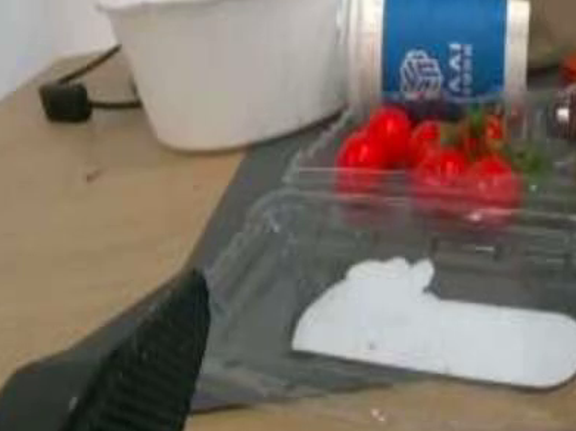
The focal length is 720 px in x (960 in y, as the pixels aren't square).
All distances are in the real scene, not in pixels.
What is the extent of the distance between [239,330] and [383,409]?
0.082 meters

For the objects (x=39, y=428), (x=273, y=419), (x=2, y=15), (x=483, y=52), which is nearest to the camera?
(x=39, y=428)

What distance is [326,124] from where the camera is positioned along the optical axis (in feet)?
1.728

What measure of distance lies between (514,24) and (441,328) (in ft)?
0.706

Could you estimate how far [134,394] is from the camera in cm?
9.9

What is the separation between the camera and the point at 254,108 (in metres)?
0.512

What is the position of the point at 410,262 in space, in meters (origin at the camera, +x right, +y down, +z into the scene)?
(0.056, 0.016, 0.322)

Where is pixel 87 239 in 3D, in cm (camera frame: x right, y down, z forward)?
(-11.8, 1.1, 47.3)

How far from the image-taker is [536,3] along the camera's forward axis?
18.55 inches

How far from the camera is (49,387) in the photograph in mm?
94

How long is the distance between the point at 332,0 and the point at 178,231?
157 mm

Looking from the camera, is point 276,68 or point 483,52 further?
point 276,68

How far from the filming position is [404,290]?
0.309 m

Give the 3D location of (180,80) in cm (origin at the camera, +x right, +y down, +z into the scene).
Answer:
(-6.9, -6.9, 51.5)

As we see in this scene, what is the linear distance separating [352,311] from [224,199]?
6.79 inches

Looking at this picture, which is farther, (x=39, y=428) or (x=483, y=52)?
(x=483, y=52)

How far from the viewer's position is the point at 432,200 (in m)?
0.337

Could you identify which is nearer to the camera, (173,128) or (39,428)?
(39,428)

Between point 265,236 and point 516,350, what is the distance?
0.143m

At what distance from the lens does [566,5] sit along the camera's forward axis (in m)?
0.473

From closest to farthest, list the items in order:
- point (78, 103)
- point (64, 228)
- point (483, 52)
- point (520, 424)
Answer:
point (520, 424)
point (483, 52)
point (64, 228)
point (78, 103)

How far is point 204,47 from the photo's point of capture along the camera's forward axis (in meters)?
0.495
